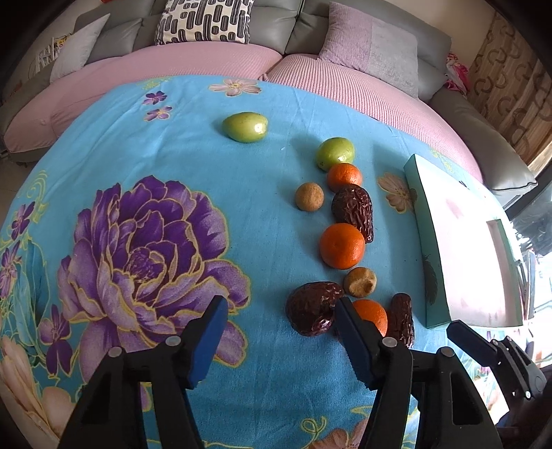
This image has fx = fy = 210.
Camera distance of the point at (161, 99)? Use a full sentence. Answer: The distance from the camera to the point at (161, 99) comes out to 0.232 m.
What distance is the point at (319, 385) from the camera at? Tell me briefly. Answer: The point at (319, 385) is at a depth of 0.119 m.
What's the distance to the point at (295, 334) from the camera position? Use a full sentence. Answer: The photo places the point at (295, 334) at a depth of 0.136 m.
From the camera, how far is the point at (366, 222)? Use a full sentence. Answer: By my estimate, the point at (366, 222) is 0.168 m from the camera.
